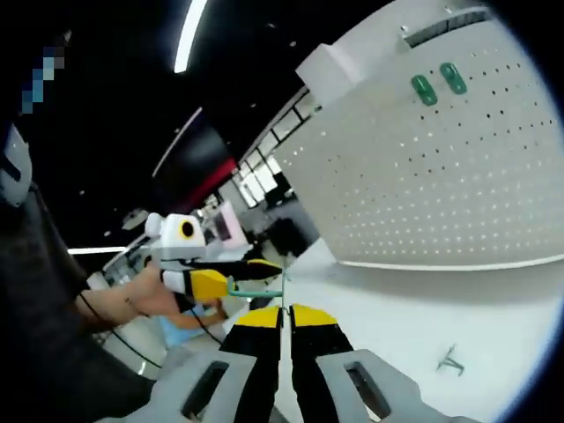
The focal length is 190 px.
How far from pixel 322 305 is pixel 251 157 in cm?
574.0

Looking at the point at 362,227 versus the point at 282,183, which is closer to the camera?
the point at 362,227

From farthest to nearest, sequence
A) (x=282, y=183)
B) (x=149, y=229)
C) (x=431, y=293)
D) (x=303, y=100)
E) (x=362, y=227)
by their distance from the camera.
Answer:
(x=303, y=100) > (x=282, y=183) > (x=362, y=227) > (x=431, y=293) > (x=149, y=229)

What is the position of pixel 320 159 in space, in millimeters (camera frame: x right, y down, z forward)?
(73, -123, 372)

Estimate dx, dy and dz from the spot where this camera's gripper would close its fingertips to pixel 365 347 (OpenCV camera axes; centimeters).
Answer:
(12.4, 16.4, 11.1)

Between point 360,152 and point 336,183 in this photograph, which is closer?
point 360,152

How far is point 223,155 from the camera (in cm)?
68.5

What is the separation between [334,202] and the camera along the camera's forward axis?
1.356 ft

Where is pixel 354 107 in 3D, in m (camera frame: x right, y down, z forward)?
(0.111, -0.177, 0.247)

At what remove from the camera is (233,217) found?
2.824ft

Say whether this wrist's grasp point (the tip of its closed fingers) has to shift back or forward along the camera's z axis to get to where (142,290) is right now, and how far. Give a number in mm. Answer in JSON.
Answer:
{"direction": "forward", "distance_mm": 65}

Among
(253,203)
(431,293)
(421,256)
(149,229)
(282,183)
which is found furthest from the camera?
(253,203)

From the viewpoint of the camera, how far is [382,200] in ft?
1.025

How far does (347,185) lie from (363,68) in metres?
2.731

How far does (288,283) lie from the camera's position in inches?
23.72

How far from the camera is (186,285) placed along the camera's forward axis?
6.82 inches

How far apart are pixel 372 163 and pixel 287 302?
0.423 metres

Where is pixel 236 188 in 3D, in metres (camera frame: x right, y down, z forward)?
(-1.558, -0.961, 5.782)

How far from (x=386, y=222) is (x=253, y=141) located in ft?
16.780

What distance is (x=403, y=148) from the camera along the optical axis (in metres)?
0.228

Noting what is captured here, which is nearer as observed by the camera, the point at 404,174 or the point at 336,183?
the point at 404,174

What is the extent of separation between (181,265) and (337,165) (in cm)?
31.8

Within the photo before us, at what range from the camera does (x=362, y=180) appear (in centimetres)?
32.2

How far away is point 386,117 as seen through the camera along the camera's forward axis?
0.719 ft

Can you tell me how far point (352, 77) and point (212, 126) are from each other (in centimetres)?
236.3

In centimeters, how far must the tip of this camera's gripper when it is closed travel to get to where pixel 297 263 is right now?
58.9

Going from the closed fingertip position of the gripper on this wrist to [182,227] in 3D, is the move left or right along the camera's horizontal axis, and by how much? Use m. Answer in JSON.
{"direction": "left", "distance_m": 0.151}
